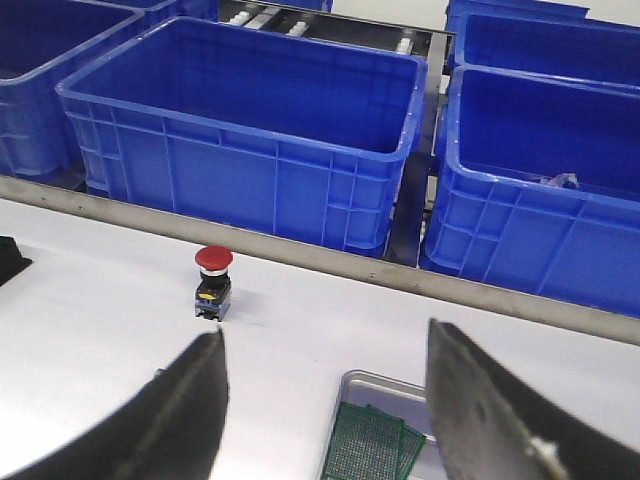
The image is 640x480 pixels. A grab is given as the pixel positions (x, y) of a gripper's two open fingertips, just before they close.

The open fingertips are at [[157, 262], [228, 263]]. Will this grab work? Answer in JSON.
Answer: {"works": false, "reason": "slips"}

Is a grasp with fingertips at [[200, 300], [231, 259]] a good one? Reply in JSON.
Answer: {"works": true}

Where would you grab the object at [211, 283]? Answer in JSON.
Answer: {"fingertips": [[184, 280], [242, 279]]}

